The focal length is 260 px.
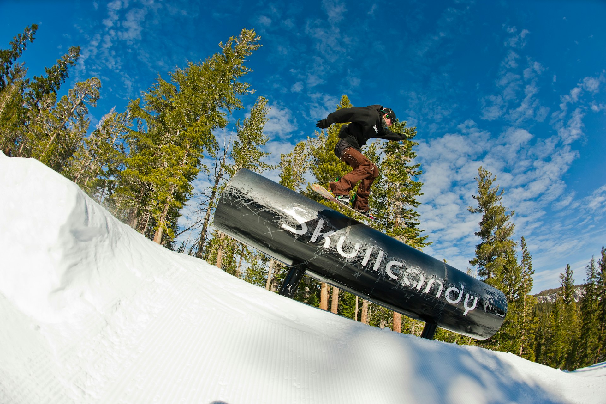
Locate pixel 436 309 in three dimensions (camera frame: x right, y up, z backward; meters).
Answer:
(2.39, -1.92, -4.57)

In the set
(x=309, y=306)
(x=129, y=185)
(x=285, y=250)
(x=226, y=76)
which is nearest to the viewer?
(x=309, y=306)

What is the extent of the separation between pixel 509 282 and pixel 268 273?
78.6 ft

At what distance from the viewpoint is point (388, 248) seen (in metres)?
4.38

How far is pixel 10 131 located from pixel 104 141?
12059 millimetres

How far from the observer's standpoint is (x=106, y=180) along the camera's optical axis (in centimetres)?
3009

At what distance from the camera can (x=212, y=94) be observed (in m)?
17.7

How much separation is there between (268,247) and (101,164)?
34.9 meters

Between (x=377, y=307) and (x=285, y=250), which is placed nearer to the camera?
(x=285, y=250)

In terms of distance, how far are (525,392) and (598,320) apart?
5791 centimetres

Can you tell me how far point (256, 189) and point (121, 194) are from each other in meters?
20.5

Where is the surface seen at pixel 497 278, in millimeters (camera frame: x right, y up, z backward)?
(17619, -6902, -23172)

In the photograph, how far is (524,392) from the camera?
2.72 m

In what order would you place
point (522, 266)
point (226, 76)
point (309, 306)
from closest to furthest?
1. point (309, 306)
2. point (226, 76)
3. point (522, 266)

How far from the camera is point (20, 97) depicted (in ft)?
104

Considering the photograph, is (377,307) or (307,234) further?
(377,307)

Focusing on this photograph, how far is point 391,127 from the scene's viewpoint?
2223 cm

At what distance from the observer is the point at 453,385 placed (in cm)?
259

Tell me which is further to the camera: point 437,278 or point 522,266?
point 522,266

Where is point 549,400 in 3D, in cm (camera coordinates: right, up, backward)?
(255, -205, -265)

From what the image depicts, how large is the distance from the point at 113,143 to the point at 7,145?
1321 centimetres

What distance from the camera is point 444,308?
181 inches

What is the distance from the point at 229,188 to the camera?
414 cm
